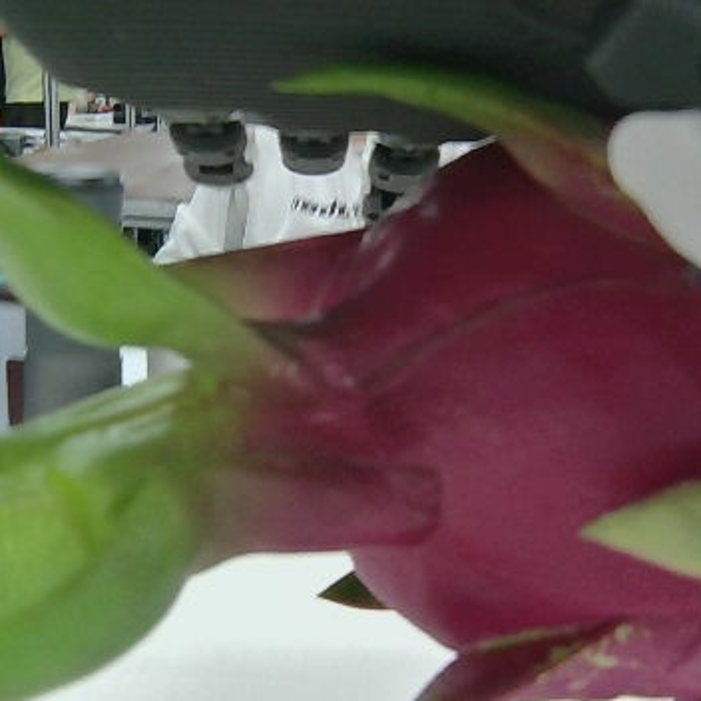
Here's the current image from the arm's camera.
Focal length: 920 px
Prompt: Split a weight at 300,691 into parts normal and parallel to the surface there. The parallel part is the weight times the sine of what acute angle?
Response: 0 deg.

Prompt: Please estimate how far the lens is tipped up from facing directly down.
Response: 72 deg.

